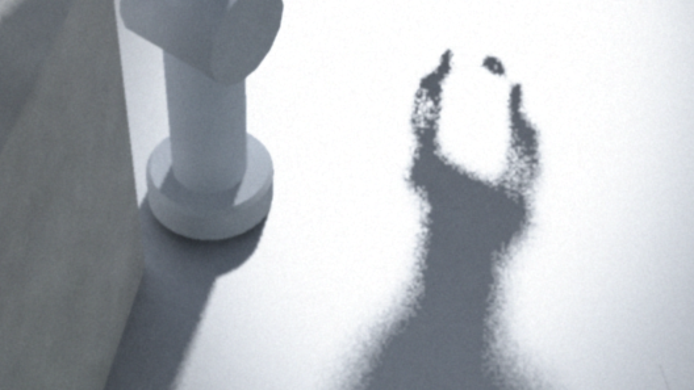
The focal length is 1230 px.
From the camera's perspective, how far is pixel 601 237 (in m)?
0.996

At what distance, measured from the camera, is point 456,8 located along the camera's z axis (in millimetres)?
1179

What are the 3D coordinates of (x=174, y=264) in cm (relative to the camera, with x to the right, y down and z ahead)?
(-13.5, 5.4, 95.4)

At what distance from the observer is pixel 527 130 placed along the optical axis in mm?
1073

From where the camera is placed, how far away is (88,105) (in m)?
0.734

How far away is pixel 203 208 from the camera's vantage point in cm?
94.9

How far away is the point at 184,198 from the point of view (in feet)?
3.130

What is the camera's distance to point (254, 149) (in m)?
0.994

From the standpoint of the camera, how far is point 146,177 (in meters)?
0.972

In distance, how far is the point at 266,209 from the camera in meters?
0.983
